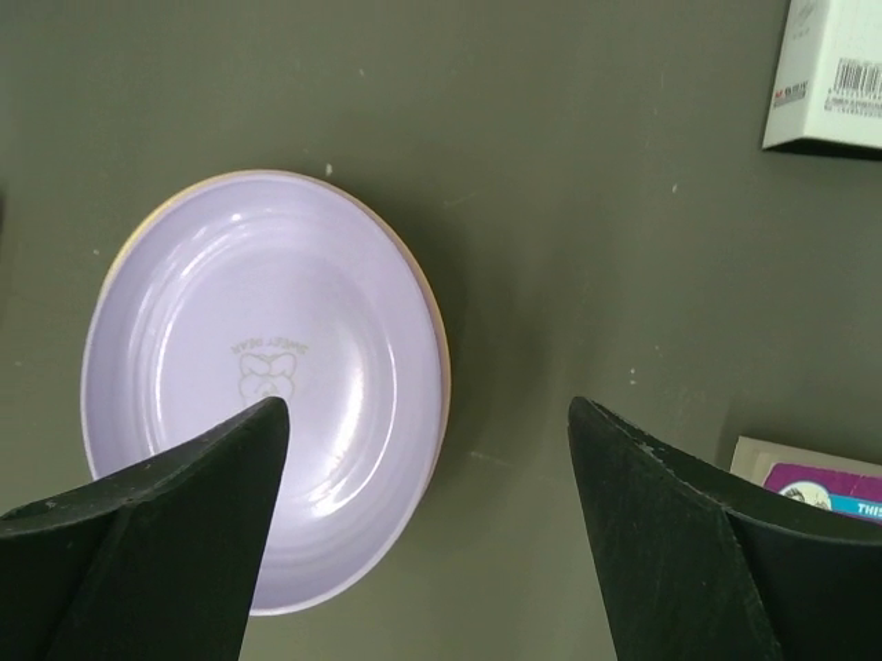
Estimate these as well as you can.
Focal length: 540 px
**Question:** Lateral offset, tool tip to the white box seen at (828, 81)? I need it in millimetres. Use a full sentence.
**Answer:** Centering the tool tip on the white box seen at (828, 81) calls for a sideways translation of 153 millimetres right.

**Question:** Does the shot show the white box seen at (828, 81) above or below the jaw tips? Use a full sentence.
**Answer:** The white box seen at (828, 81) appears above the jaw tips in the shot.

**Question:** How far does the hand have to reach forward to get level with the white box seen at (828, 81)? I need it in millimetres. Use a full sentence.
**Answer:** The remaining forward travel before the fingers are even with the white box seen at (828, 81) is 125 millimetres.

